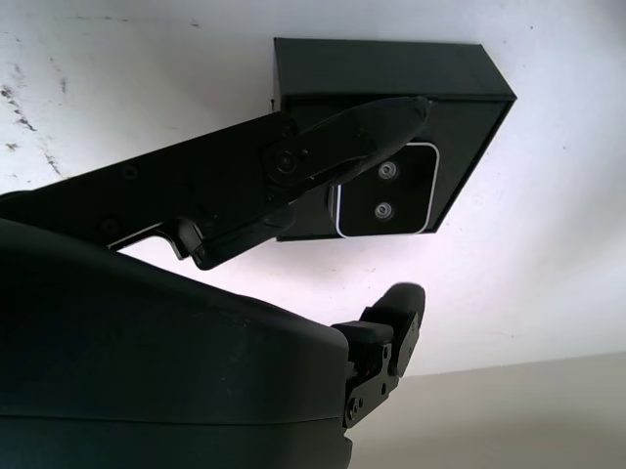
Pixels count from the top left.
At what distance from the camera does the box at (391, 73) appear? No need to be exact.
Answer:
Around 14 cm.
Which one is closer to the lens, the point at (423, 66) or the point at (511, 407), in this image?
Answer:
The point at (423, 66).
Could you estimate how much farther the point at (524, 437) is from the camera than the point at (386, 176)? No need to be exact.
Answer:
Around 77 cm.
